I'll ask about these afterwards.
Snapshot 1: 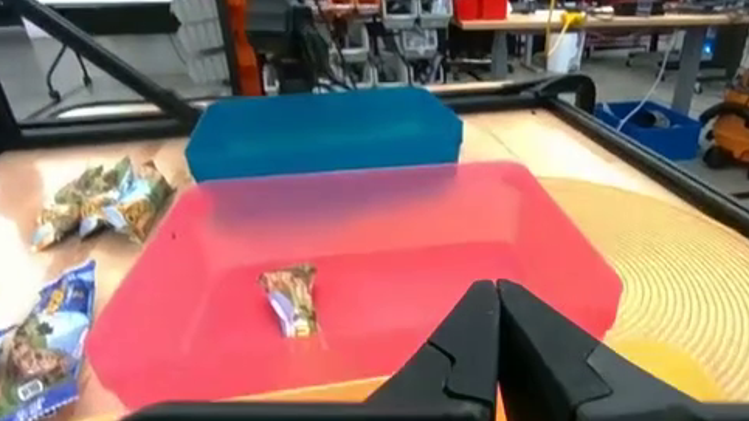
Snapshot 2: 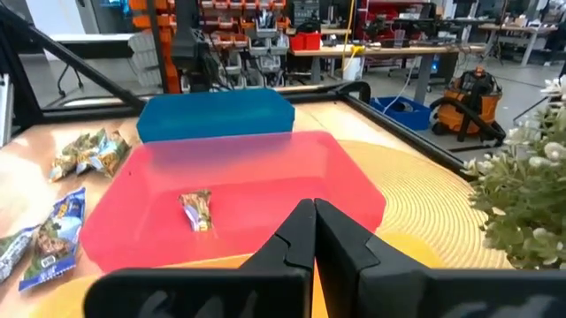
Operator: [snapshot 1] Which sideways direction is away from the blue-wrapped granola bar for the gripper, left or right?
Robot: Right
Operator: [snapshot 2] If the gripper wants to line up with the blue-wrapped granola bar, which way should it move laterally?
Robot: Left
